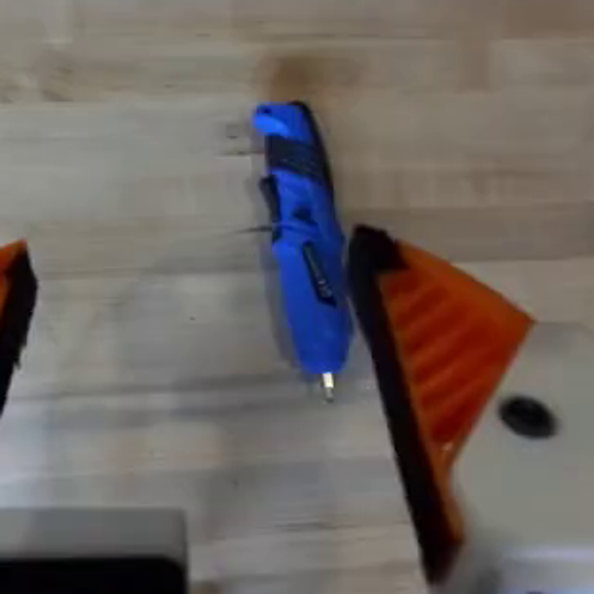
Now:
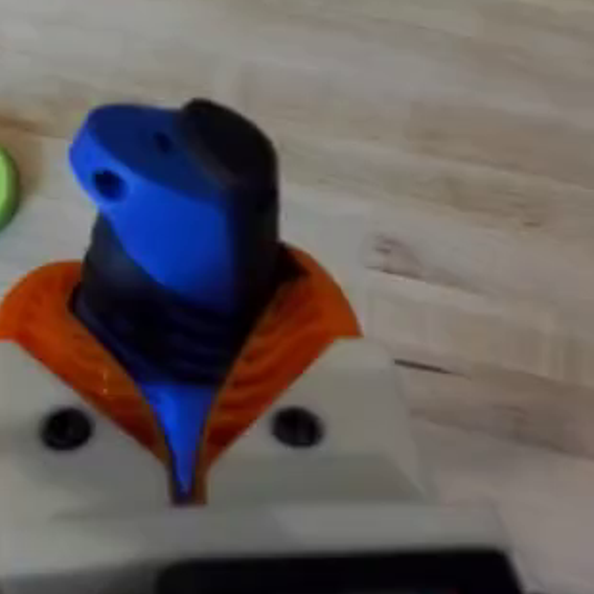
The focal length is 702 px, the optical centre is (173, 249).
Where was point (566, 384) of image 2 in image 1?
[402, 212]
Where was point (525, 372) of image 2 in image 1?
[370, 211]
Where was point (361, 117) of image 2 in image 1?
[185, 18]
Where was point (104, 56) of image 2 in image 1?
out of view
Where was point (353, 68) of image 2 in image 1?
out of view
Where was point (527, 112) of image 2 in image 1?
out of view
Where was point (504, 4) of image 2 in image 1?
out of view
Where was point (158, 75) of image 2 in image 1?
out of view
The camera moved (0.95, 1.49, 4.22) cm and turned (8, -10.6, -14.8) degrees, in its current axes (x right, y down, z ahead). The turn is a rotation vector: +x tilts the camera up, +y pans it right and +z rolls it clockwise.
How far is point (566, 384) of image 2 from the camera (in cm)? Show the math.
Match in image 1: (402, 212)
Lens distortion: small
Corrected for the turn = (402, 212) rotated by (-8, 10.6, 14.8) degrees = (547, 394)
Disparity in x = 547 - 566 = -19 px
Pixels from centre = 547 - 173 = 374 px
Depth = (focal length · move right - pixels from centre · move ahead) / disparity = (702 · 0.95 - 374 · 4.22) / (-19) = (666.9 - 1578.28) / (-19) = -911.38 / (-19) = 48.0 cm
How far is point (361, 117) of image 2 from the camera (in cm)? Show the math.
Match in image 1: (185, 18)
Lens distortion: small
Corrected for the turn = (185, 18) rotated by (-8, 10.6, 14.8) degrees = (359, 144)
Disparity in y = 144 - 117 = 27 px
Pixels from centre = 144 - 249 = -105 px
Depth = (focal length · move down - pixels from centre · move ahead) / disparity = (702 · 1.49 - (-105) · 4.22) / 27 = (1045.98 - (-443.1)) / 27 = 1489.08 / 27 = 55.2 cm
